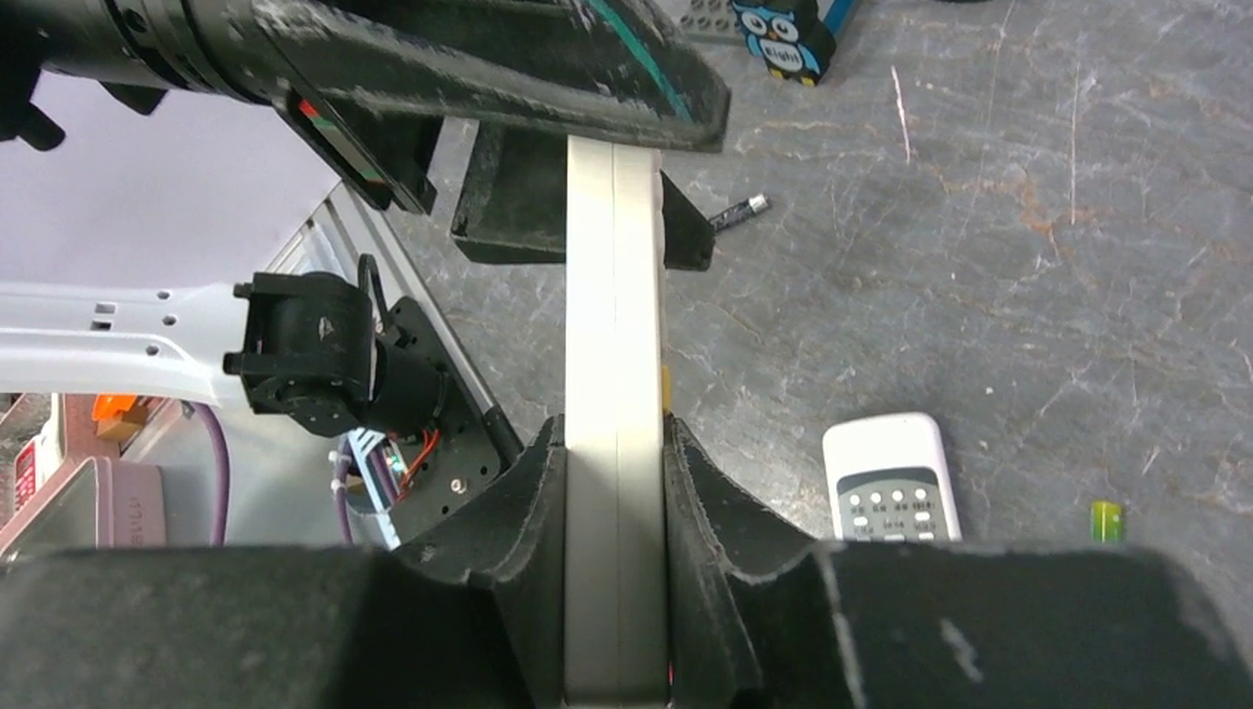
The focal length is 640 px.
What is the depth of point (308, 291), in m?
0.38
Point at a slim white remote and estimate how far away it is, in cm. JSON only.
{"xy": [612, 296], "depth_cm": 13.1}
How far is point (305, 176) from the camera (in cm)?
64.3
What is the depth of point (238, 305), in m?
0.37
